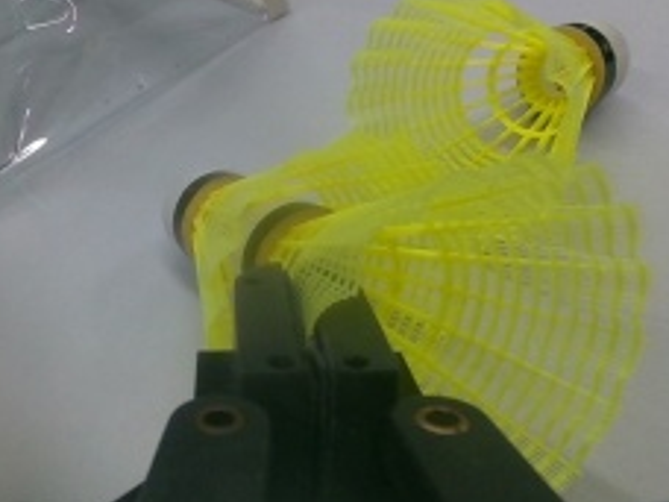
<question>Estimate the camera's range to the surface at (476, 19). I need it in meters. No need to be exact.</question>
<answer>0.16 m</answer>
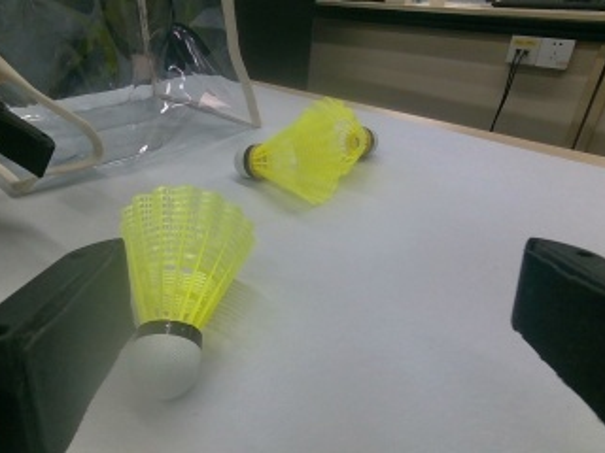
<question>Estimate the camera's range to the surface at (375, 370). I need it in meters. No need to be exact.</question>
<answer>0.17 m</answer>
